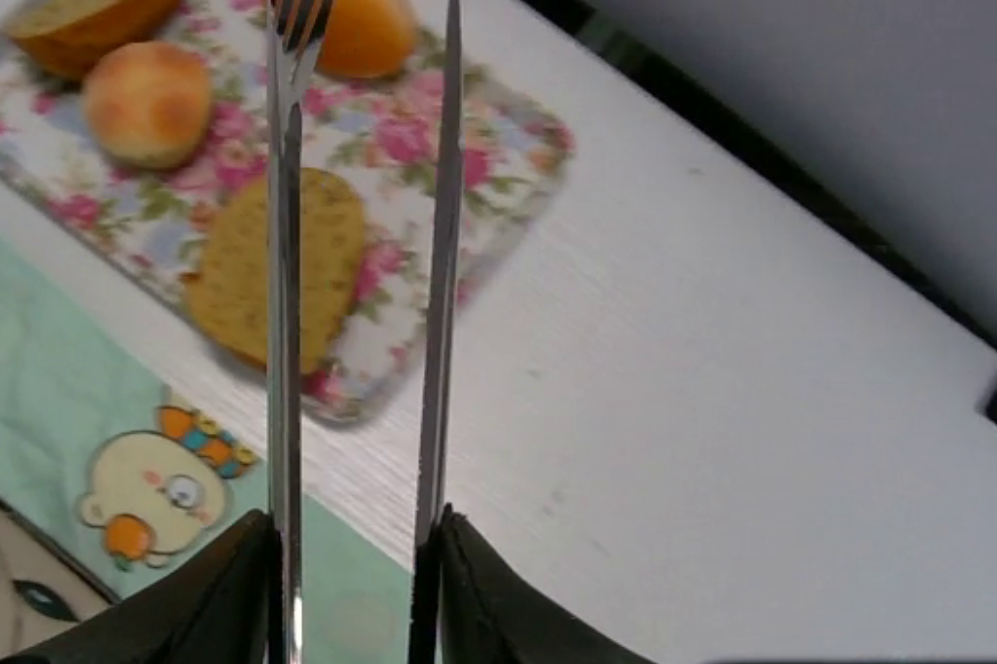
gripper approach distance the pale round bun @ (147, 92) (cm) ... 29
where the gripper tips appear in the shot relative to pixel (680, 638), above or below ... above
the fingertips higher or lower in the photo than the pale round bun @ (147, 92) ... lower
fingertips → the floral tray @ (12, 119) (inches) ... 15
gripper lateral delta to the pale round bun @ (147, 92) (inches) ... left: 5
